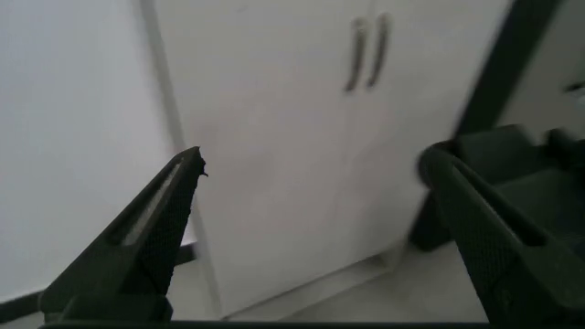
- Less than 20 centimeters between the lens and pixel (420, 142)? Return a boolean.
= False
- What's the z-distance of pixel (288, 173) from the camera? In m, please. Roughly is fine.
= 0.31
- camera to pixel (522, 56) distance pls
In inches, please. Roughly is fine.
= 16
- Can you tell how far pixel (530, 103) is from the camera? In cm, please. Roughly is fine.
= 50
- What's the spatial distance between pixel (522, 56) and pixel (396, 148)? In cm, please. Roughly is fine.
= 25
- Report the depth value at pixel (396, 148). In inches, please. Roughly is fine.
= 14
